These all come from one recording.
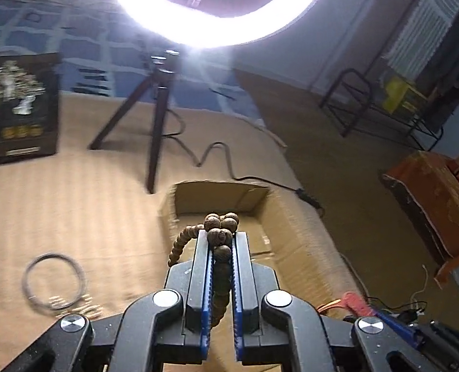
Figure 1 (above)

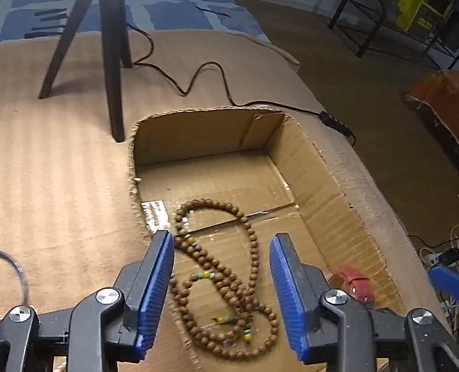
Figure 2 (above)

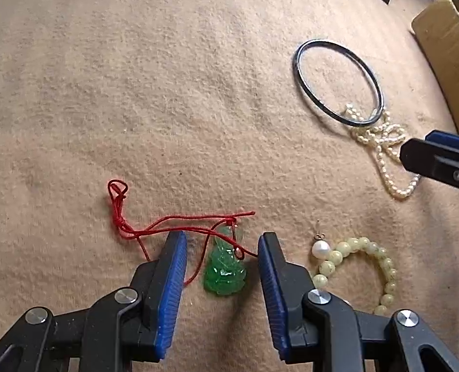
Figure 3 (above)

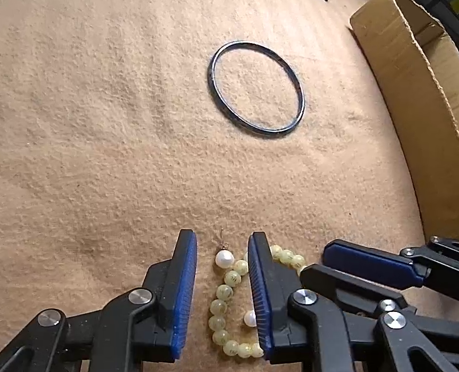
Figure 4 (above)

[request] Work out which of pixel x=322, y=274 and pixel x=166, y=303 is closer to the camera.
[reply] Pixel x=166, y=303.
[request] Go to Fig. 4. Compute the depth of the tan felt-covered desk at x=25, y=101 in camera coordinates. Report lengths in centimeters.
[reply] 11.9 cm.
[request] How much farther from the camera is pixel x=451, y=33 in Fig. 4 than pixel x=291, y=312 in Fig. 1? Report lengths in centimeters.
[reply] 177.8 cm.
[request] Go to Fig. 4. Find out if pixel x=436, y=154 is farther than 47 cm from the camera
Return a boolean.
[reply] False
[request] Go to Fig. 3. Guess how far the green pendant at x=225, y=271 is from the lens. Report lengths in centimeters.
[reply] 12.6 cm.
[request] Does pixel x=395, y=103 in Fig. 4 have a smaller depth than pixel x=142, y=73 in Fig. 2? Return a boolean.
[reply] True
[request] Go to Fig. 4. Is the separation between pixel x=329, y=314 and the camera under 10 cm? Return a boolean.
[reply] True
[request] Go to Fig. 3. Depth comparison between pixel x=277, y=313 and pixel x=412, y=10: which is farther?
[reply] Pixel x=412, y=10.
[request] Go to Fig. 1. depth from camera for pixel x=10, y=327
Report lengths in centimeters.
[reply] 21.9 cm.
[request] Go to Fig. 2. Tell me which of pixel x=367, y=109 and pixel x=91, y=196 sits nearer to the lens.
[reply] Pixel x=91, y=196.
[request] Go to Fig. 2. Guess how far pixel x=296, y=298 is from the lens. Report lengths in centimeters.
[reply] 8.5 cm.
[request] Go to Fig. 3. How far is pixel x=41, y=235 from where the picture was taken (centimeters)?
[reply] 10.6 cm.
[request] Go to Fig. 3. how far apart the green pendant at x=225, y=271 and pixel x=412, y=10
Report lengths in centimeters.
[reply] 38.1 cm.
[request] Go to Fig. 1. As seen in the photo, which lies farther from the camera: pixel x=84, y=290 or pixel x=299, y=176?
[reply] Pixel x=299, y=176.
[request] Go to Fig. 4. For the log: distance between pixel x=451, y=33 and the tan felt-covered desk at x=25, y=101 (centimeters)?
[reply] 301.3 cm.
